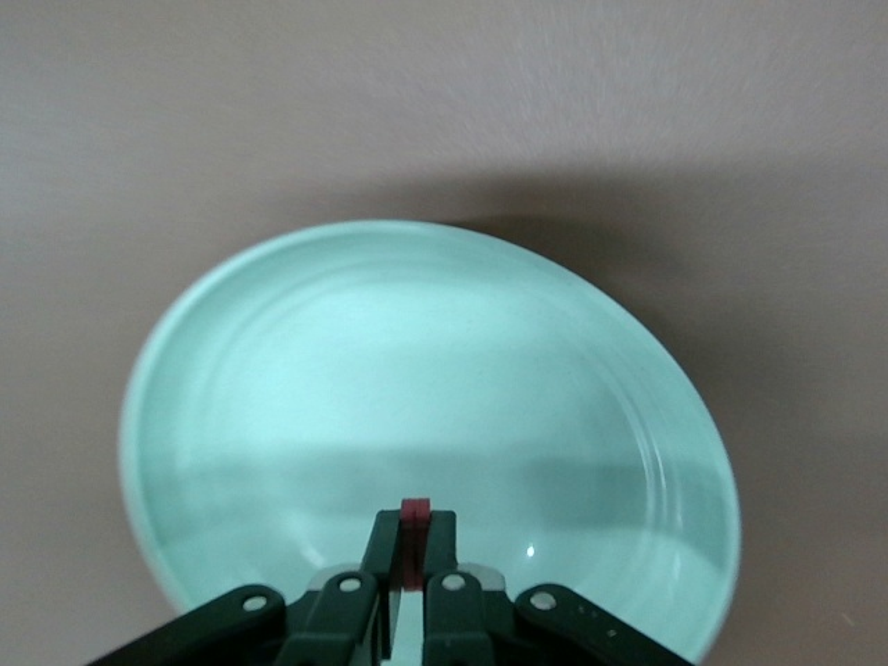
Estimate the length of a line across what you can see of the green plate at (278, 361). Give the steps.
True size ≈ 18.3 cm
Edges: (125, 399), (728, 459)
Apparent size = √((728 - 125)² + (459 - 399)²) = 606 px
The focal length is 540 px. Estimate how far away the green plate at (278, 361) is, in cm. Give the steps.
Depth = focal length × true size / apparent size = 540 × 18.3 / 606 = 16.3 cm
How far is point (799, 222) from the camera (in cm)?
14.8
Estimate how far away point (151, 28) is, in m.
0.16
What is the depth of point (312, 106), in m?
0.16
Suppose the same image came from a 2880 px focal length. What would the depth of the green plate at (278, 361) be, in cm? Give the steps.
Depth = focal length × true size / apparent size = 2880 × 18.3 / 606 = 87.0 cm
